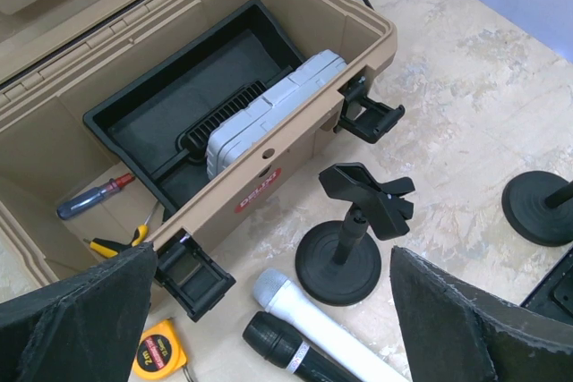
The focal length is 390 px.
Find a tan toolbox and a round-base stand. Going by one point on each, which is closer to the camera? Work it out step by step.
Tan toolbox: at (30, 43), depth ≈ 39.7 cm
Round-base stand: at (339, 284), depth ≈ 47.3 cm
Compare the depths: 39.7 < 47.3
Closer: tan toolbox
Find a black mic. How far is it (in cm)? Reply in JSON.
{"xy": [270, 336], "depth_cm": 41.8}
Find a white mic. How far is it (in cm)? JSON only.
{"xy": [278, 294], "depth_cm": 43.2}
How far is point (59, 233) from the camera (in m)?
0.437
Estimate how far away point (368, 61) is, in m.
0.417
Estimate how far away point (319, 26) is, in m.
0.508
